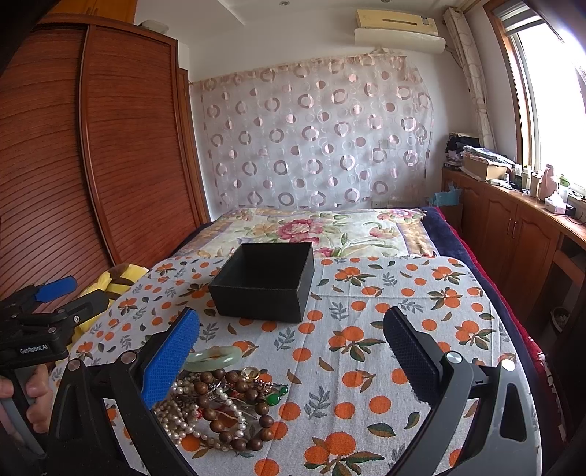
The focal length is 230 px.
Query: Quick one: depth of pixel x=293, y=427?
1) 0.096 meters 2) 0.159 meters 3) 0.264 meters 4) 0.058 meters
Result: 2) 0.159 meters
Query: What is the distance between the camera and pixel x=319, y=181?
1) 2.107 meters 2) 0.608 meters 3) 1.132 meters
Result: 1) 2.107 meters
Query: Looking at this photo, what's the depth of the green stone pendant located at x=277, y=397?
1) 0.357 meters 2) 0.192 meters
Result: 2) 0.192 meters
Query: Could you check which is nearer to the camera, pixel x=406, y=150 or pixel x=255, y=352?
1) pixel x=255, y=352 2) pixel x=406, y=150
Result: 1) pixel x=255, y=352
